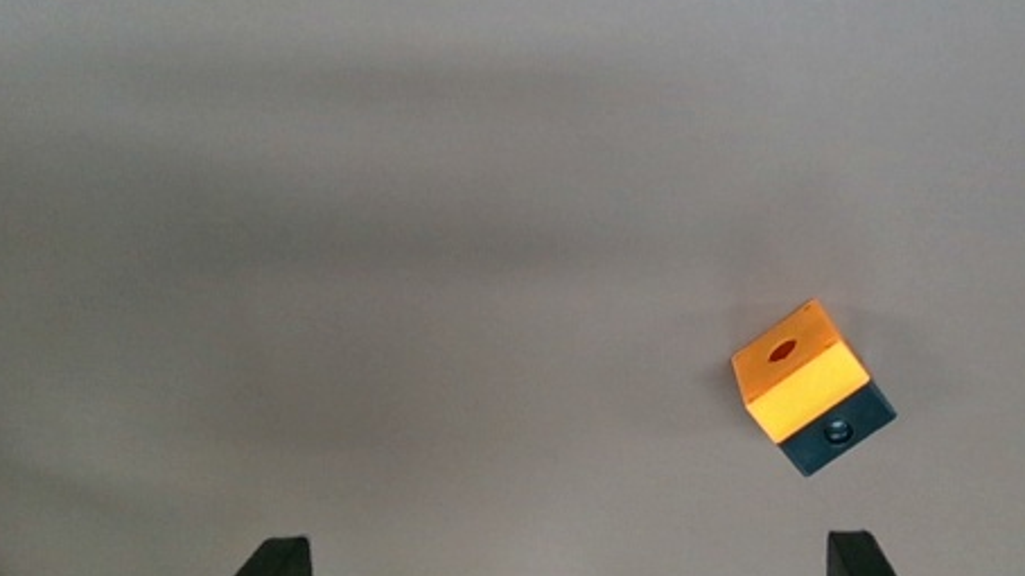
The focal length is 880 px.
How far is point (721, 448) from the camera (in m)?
0.626
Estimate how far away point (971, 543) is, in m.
0.650
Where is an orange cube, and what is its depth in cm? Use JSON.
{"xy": [809, 385], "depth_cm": 53.2}
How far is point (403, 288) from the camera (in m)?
0.590
